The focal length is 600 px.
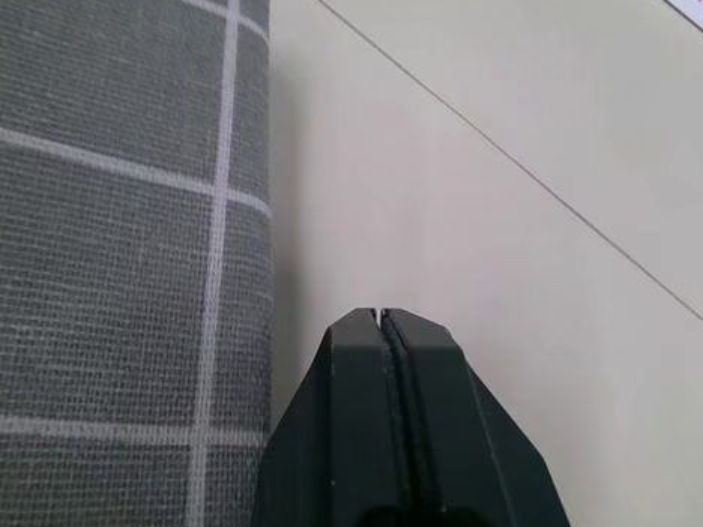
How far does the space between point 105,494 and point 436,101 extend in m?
0.16

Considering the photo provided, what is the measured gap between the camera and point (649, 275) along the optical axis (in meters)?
0.20

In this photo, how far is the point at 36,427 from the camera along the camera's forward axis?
0.07 meters

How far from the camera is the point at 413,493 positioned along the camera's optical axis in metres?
0.06

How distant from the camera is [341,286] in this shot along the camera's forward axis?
13.1 cm

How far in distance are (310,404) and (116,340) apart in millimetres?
31

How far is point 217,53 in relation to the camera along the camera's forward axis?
0.11m

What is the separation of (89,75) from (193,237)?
33 mm

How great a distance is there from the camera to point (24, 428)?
0.07 metres

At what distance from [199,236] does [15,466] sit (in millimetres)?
43

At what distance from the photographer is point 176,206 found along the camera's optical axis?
0.10 metres

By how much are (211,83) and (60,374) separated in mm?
61

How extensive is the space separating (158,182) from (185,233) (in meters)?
0.01

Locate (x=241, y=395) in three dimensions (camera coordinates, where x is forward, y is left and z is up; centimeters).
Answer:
(8.7, 1.7, -2.0)

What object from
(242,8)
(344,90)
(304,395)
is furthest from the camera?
(344,90)

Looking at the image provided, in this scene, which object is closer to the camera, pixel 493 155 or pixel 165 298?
pixel 165 298

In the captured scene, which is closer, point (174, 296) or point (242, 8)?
point (174, 296)

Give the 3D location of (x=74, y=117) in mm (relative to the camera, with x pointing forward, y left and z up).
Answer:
(94, 45, 24)

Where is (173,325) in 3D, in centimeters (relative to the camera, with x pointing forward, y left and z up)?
(8.7, 2.7, -0.9)

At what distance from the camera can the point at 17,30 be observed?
94 mm

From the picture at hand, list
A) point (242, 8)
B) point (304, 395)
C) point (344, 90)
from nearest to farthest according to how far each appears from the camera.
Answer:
1. point (304, 395)
2. point (242, 8)
3. point (344, 90)

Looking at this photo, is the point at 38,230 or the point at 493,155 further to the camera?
the point at 493,155

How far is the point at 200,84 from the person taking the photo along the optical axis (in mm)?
110
